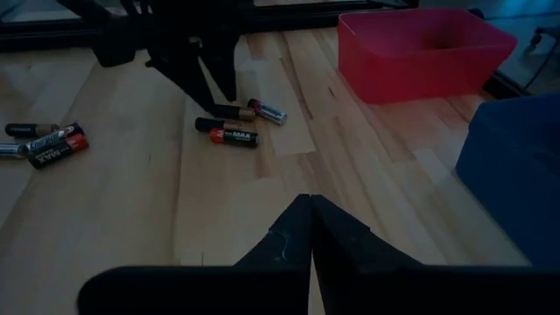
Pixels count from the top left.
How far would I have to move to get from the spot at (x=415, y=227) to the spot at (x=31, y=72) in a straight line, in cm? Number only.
52.8

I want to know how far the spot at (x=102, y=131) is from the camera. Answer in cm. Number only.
30.9

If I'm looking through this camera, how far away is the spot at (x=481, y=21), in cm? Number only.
35.8

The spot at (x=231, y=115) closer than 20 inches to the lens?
yes

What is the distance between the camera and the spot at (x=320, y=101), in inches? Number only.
13.8

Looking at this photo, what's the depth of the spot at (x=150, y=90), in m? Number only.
0.366

